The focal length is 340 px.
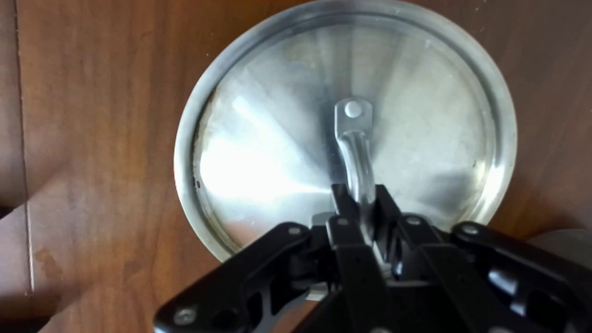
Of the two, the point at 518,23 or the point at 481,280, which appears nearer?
the point at 481,280

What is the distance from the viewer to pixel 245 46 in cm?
16.3

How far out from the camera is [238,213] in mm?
185

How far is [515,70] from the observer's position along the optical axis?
0.721 feet

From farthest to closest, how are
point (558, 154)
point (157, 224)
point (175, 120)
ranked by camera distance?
point (558, 154) → point (157, 224) → point (175, 120)

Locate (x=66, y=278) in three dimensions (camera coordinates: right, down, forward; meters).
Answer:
(-0.154, 0.074, 0.228)

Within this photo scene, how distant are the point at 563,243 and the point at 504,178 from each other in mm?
127

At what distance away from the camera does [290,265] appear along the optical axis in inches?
4.49

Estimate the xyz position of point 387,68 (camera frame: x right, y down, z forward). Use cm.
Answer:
(4.4, -4.9, 16.5)

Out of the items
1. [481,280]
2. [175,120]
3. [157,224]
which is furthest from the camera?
[157,224]

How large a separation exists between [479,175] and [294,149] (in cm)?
10.2

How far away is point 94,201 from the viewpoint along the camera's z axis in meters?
0.21

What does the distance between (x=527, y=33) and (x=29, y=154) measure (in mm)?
310

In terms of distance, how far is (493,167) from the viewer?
0.18 meters

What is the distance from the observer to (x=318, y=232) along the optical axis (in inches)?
5.07

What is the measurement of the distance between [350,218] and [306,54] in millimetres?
83

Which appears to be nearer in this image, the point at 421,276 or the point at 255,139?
the point at 421,276

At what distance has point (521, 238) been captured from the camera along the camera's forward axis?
0.887 ft

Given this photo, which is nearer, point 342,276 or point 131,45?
point 342,276

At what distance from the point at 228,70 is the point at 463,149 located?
0.420ft

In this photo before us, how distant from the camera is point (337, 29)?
160mm

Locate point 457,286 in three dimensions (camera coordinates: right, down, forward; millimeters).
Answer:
(41, 30, 86)

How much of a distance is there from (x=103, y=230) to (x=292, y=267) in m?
0.16
